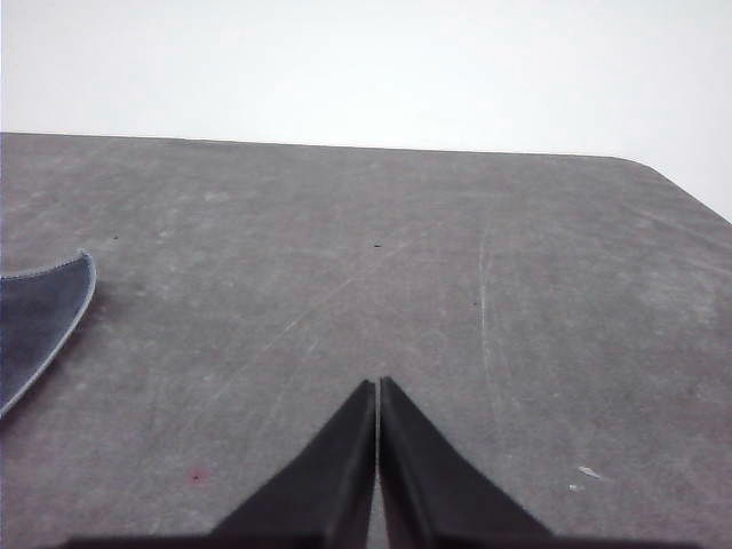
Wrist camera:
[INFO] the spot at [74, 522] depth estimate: 0.224 metres
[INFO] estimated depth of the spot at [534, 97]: 0.681 metres
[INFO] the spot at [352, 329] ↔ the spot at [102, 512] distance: 0.176 metres
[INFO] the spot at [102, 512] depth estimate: 0.229 metres
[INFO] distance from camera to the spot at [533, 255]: 0.461 metres
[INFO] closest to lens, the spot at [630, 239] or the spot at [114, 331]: The spot at [114, 331]
